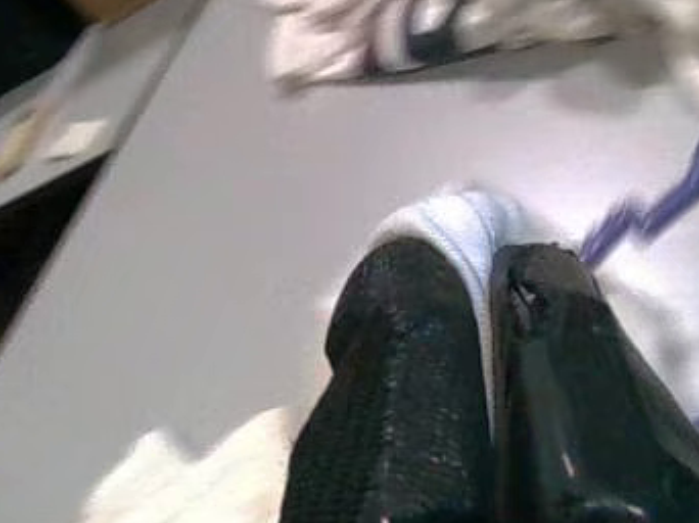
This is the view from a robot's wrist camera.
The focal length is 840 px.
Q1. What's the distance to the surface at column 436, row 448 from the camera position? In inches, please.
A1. 2.4

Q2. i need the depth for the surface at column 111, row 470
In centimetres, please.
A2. 46.7

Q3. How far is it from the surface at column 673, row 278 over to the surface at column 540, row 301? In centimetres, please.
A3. 25.8

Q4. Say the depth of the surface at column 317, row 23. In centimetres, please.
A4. 62.6

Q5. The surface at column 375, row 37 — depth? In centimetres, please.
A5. 55.4

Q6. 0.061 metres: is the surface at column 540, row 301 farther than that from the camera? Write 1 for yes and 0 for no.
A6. 1

